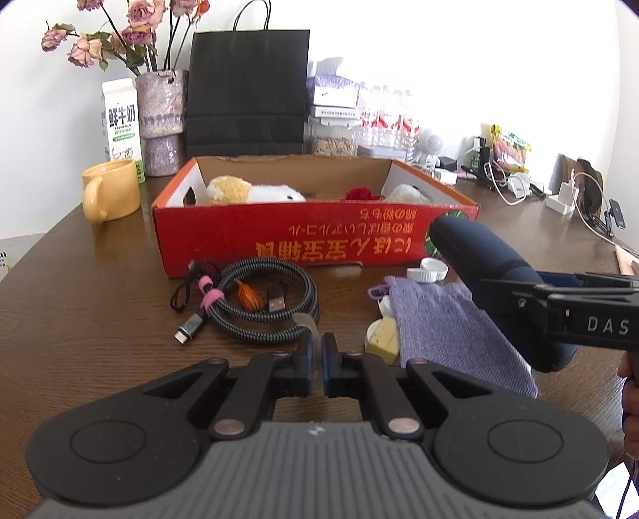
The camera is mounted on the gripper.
Input: Find the depth of the point at (195, 391). Give it in centimetres. Use a full sentence.
Output: In camera coordinates, the point at (195, 391) has a depth of 7.1 centimetres.
Input: Find the depth of the point at (274, 282). Give it in centimetres. Use a full sentence.
Output: In camera coordinates, the point at (274, 282) has a depth of 26.2 centimetres.
Input: Find the depth of the point at (221, 39). Give it in centimetres. Use a full sentence.
Output: In camera coordinates, the point at (221, 39) has a depth of 46.8 centimetres.
Input: Find the depth of the point at (136, 179). Give it in centimetres. Use a full sentence.
Output: In camera coordinates, the point at (136, 179) has a depth of 39.7 centimetres.
Input: Find the depth of the point at (558, 189). Give it in centimetres. Use a full sentence.
Output: In camera coordinates, the point at (558, 189) has a depth of 94.0 centimetres.
Input: Find the depth of the point at (427, 337). Give it in centimetres. Use a full sentence.
Output: In camera coordinates, the point at (427, 337) has a depth of 19.0 centimetres.
Input: Would the point at (251, 13) be more than 40 centimetres from the camera in this shot?
Output: Yes.
Input: Give the 3D distance separating the point at (427, 337) and the point at (136, 179). Give it in centimetres. Use a full sentence.
Output: The straight-line distance between the point at (427, 337) and the point at (136, 179) is 45.6 centimetres.
